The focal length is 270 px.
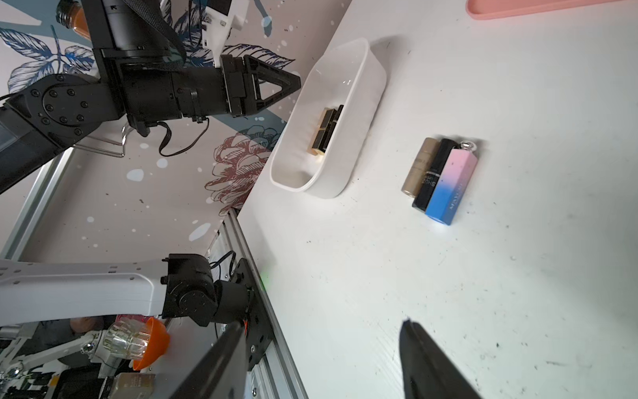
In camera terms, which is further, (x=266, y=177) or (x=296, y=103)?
(x=266, y=177)

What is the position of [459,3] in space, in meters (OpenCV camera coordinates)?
(0.194, -0.253, 0.351)

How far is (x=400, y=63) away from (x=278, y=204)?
32.8 centimetres

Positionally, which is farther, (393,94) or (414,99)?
(393,94)

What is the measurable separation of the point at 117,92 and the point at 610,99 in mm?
457

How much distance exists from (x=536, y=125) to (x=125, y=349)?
0.924 metres

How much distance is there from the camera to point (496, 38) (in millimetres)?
290

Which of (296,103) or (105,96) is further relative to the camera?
(296,103)

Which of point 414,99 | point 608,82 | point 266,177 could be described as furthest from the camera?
point 266,177

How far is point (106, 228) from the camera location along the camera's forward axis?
63.8 centimetres

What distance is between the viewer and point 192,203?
27.75 inches

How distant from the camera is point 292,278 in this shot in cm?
43.1

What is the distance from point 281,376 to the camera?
37.7cm

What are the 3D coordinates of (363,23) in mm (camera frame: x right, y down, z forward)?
(94, -344, 537)

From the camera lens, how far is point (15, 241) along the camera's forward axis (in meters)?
0.547

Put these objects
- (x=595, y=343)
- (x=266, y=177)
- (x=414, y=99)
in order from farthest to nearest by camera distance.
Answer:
(x=266, y=177) → (x=414, y=99) → (x=595, y=343)

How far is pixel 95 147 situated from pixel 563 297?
0.759m

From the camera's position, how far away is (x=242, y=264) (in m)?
0.553

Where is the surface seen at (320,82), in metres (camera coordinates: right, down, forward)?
(0.004, -0.209, 0.497)

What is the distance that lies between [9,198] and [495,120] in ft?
2.802

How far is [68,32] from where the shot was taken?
492mm

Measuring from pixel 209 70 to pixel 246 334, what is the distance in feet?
1.236

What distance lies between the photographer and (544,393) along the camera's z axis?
0.182m
